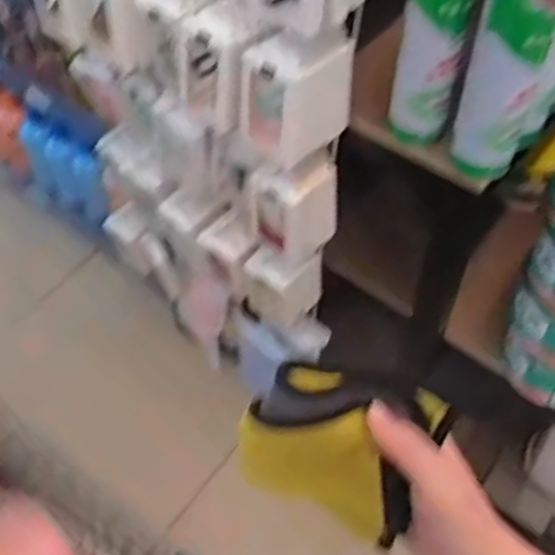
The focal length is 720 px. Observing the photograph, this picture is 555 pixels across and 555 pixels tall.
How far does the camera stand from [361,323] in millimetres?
1269

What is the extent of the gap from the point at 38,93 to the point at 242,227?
0.81 meters

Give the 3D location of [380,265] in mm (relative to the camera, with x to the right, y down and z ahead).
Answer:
(153, -20, 1091)

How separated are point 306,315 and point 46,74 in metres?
0.83

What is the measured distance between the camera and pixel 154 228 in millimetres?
1173

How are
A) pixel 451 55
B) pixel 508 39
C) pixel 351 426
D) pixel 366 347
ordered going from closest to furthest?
1. pixel 351 426
2. pixel 508 39
3. pixel 451 55
4. pixel 366 347

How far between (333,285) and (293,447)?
0.85 metres

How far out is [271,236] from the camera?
921 millimetres

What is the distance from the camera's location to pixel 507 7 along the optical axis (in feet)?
1.97

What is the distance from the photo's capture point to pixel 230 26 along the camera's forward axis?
0.72 m

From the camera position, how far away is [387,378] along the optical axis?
130.2 centimetres

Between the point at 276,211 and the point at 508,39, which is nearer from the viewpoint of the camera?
the point at 508,39

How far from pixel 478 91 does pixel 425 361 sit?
0.69 meters

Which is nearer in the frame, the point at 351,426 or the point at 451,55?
the point at 351,426

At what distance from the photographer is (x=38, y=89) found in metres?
1.56

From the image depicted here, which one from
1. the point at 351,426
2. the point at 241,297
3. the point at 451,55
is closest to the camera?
the point at 351,426

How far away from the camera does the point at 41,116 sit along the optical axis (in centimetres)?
159.9

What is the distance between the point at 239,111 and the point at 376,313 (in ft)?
1.87

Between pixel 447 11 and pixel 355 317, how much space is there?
0.69m

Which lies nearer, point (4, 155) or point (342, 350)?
point (342, 350)

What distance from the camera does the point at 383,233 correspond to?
103.7 cm

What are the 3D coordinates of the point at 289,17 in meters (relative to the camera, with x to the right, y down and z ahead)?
(0.011, -0.232, 0.621)

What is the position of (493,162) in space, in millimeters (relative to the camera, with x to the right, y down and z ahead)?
(226, -122, 755)
